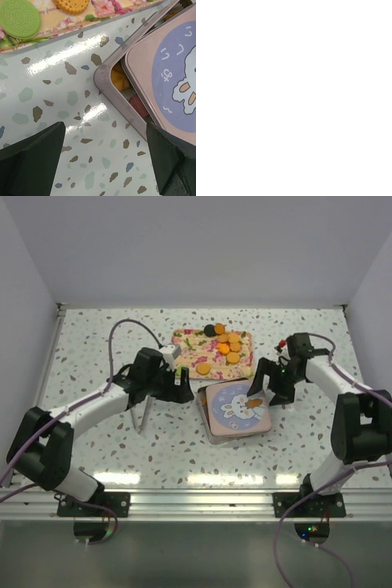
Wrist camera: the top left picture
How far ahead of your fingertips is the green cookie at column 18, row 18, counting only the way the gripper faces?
4.3 inches

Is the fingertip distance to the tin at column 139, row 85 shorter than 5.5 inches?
yes

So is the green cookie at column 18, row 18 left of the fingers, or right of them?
left

